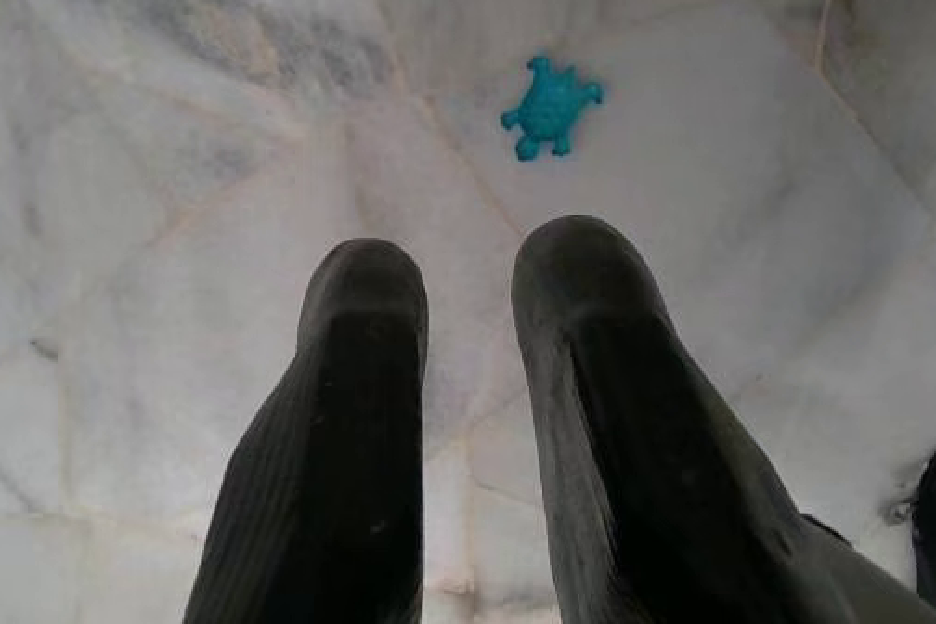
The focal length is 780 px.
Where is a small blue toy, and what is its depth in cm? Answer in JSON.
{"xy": [548, 108], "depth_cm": 69.3}
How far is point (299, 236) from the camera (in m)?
0.733
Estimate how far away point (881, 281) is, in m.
0.646
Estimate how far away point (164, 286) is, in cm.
75.6
